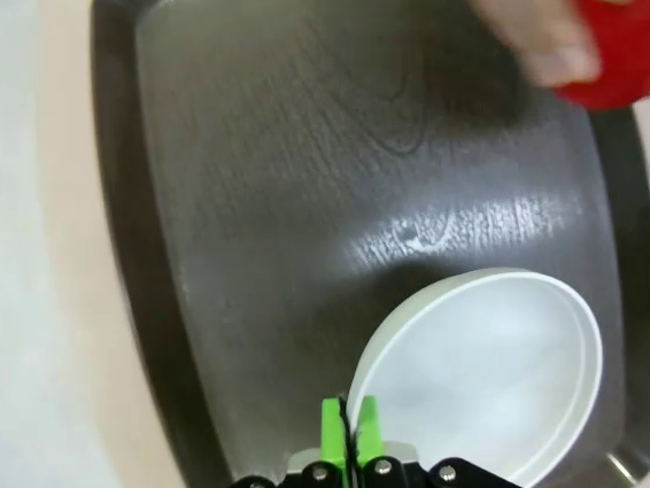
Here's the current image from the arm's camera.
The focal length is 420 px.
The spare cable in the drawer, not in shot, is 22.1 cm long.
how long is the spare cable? The spare cable is 22.1 cm long.
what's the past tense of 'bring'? brought
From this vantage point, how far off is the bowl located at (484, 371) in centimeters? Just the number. 16.0
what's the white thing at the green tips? a bowl
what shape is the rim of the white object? round
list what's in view A white bowl, a dark tray, green gripper tips, and part of a hand by something red.
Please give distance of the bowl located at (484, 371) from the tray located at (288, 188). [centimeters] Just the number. 13.1
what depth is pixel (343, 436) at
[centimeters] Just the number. 11.1
